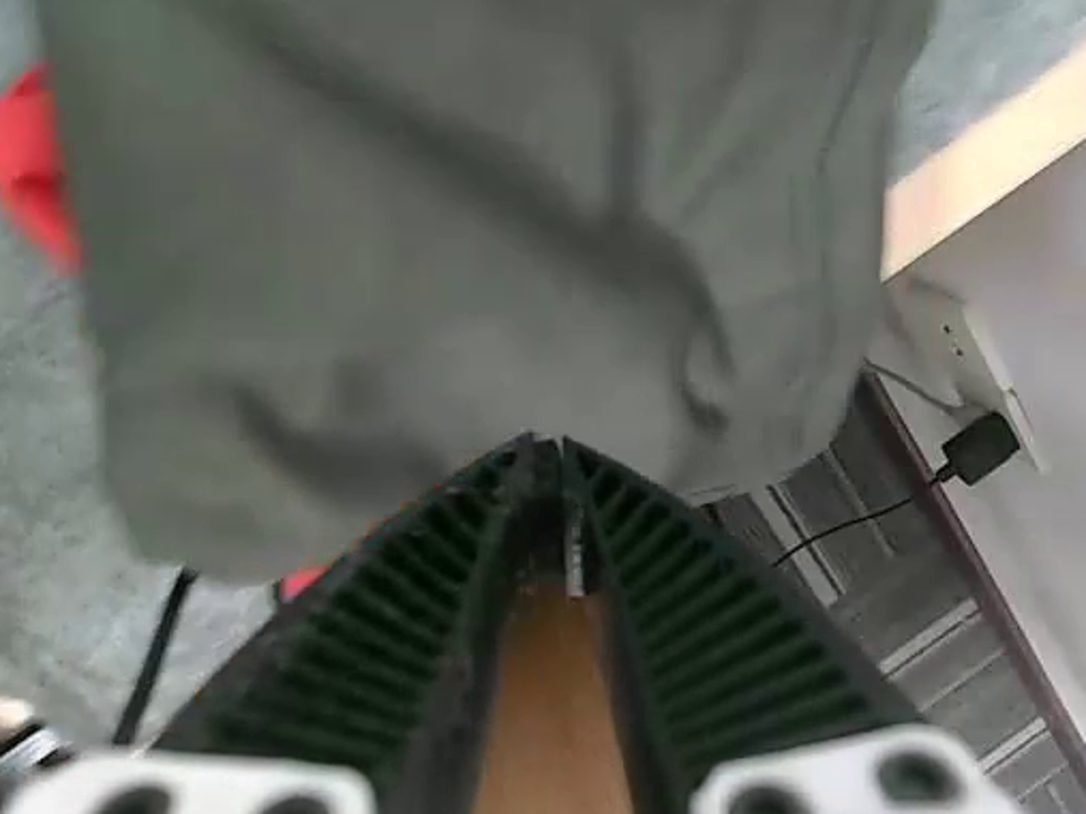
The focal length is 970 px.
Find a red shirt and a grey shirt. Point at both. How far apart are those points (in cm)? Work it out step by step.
Red shirt: at (20, 163), depth ~ 20.4 cm
Grey shirt: at (491, 155), depth ~ 22.5 cm
Difference in the image plane ~ 9.6 cm
Depth difference = 22.5 - 20.4 = 2.1 cm
Distance = sqrt(difference in the image plane**2 + depth difference**2) = sqrt(9.6**2 + 2.1**2) = 9.8 cm
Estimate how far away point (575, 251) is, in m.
0.24
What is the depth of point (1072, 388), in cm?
61.5
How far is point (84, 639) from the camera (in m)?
0.24
